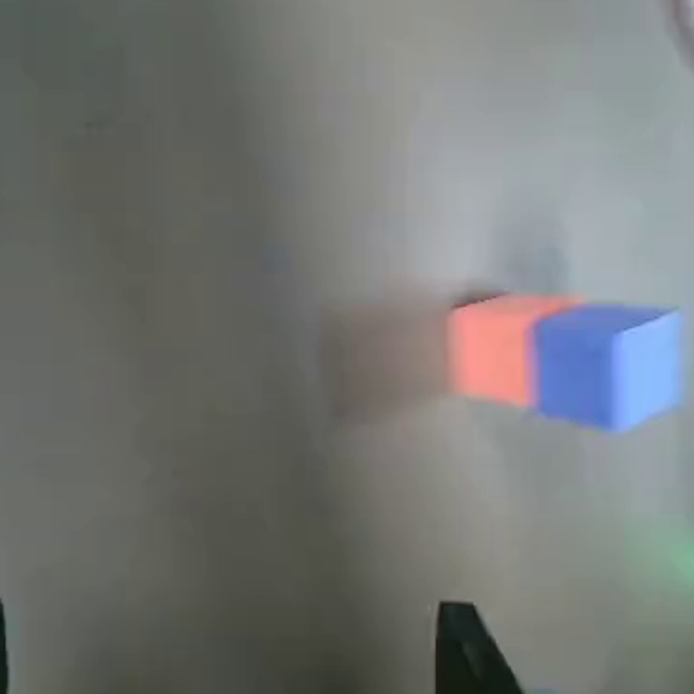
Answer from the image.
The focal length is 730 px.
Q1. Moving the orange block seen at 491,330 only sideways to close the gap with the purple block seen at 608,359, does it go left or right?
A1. right

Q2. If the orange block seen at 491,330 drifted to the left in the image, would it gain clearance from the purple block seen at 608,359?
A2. yes

